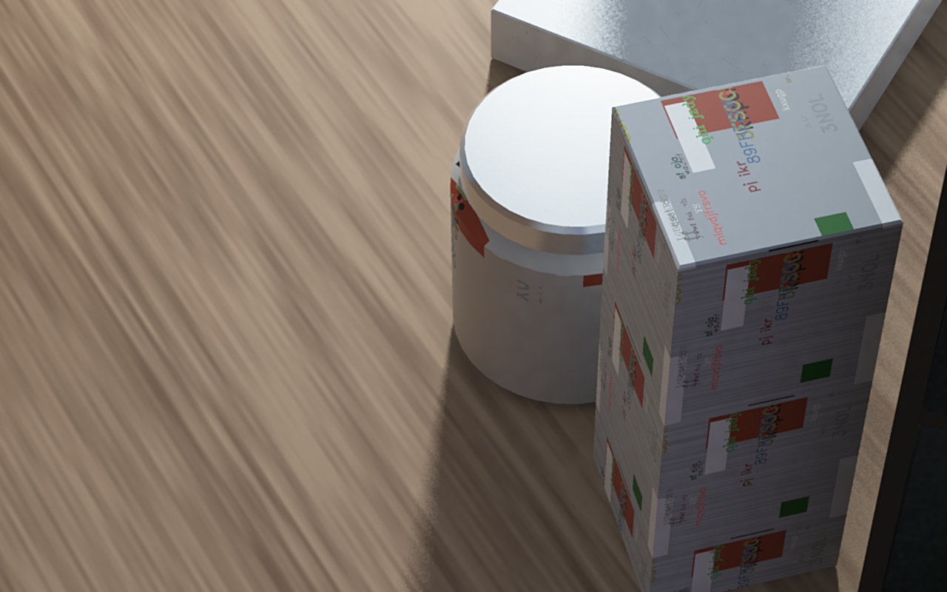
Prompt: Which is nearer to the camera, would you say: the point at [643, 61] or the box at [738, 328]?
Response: box at [738, 328]

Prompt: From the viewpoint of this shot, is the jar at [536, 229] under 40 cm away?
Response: No

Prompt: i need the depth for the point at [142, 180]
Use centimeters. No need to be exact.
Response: 102

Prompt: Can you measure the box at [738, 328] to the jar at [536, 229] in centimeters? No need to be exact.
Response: 12

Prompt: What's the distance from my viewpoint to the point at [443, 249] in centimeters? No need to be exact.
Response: 100

